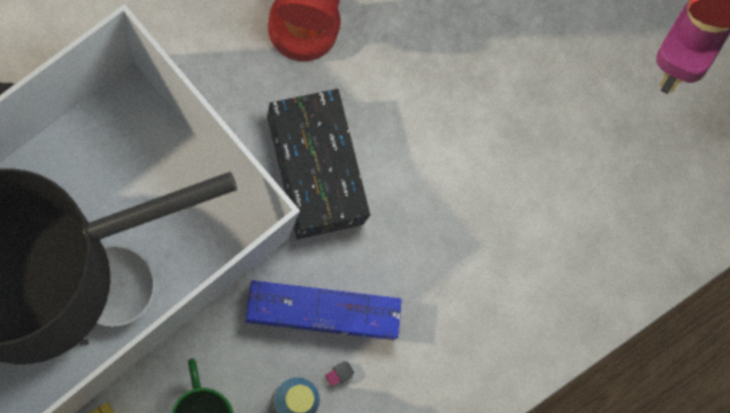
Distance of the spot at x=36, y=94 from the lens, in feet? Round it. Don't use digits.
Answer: Four feet
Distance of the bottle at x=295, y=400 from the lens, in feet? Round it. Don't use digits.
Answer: Four feet
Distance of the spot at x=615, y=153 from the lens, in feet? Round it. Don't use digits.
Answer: Five feet
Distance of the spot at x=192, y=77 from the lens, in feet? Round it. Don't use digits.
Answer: Four feet
